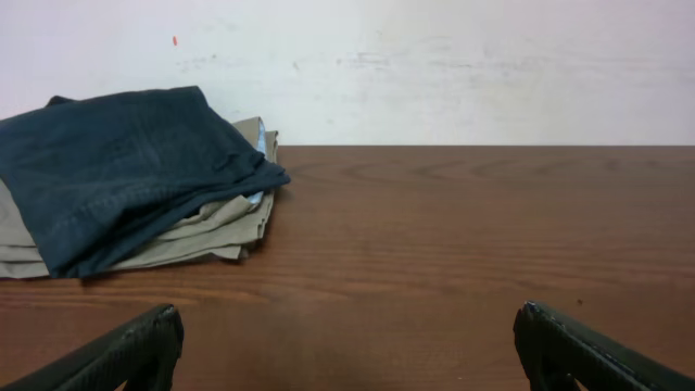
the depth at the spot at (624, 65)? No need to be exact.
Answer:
589 millimeters
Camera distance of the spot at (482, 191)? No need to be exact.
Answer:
501 millimeters
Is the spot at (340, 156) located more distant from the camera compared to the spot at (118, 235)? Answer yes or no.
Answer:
Yes
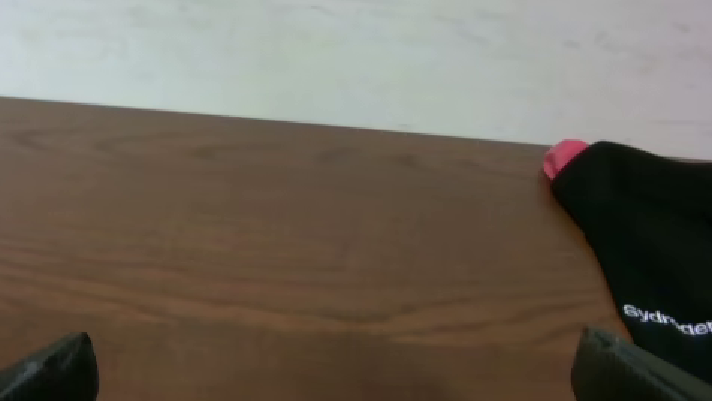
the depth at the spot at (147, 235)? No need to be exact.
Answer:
388 millimeters
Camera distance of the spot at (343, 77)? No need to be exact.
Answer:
575 millimeters
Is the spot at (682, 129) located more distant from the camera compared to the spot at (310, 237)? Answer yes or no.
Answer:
Yes
